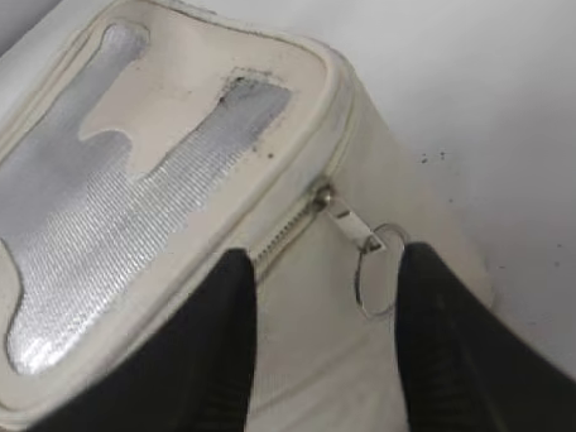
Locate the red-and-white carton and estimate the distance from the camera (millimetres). I can't see the red-and-white carton here.
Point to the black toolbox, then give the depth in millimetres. I can't spot any black toolbox.
